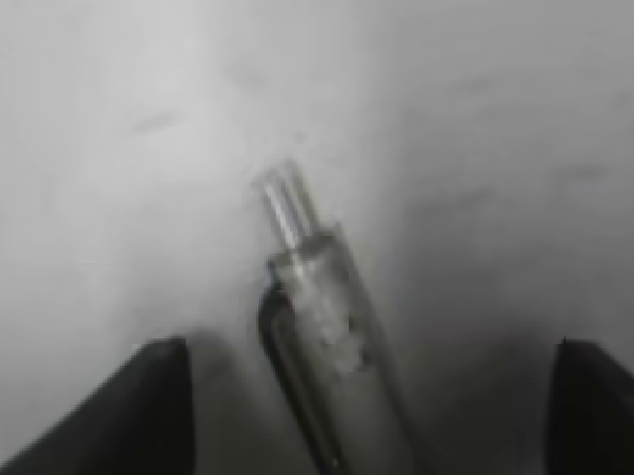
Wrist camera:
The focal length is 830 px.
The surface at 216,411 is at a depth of 13.5 cm.
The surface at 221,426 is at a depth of 13.5 cm.
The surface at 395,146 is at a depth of 12.8 cm.
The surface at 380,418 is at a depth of 12.9 cm.
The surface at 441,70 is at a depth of 12.6 cm.
